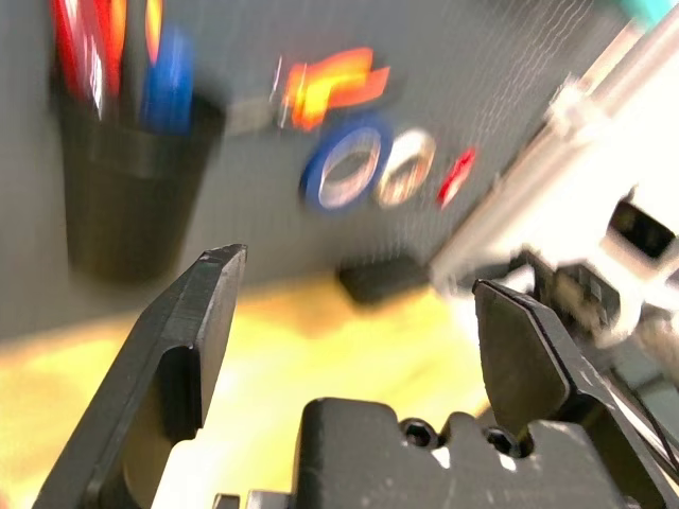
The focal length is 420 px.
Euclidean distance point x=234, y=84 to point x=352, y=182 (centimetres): 20.8
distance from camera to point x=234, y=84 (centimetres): 30.3
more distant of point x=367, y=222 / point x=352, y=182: point x=367, y=222
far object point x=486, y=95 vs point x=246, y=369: point x=486, y=95
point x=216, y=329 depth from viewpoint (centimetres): 9.3
